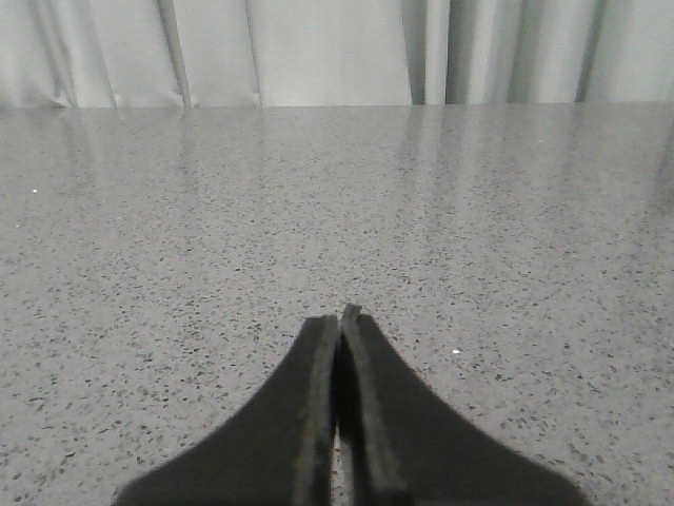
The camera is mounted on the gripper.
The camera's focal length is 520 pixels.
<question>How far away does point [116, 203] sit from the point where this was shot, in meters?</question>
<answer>0.384 m</answer>
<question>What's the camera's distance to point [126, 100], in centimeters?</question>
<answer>65.5 cm</answer>
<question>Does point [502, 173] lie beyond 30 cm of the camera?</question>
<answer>yes</answer>
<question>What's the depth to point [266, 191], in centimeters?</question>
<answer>40.5 cm</answer>
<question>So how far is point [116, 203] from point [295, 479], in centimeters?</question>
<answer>36.3 cm</answer>
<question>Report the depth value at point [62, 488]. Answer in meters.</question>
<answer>0.170 m</answer>
